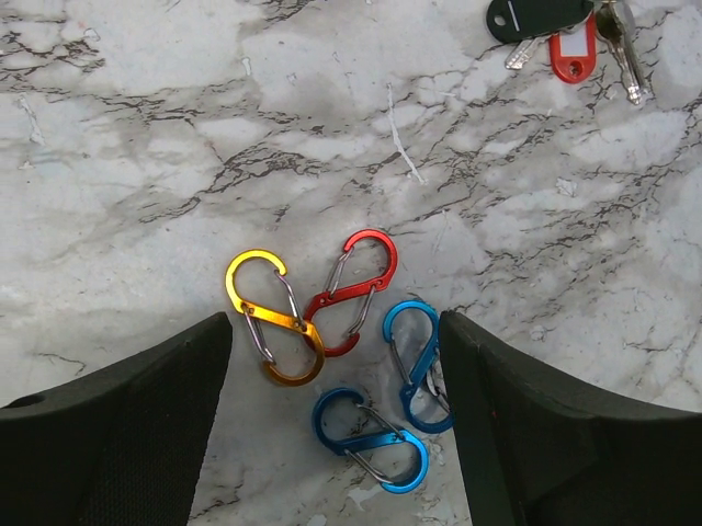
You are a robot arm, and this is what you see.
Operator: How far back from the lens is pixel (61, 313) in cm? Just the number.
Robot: 13.9
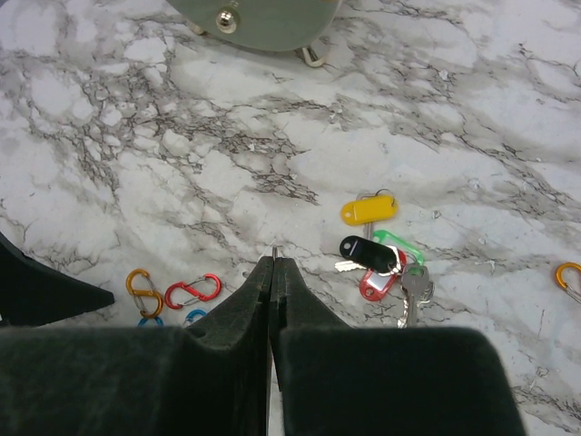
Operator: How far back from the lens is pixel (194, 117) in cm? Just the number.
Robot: 38.0
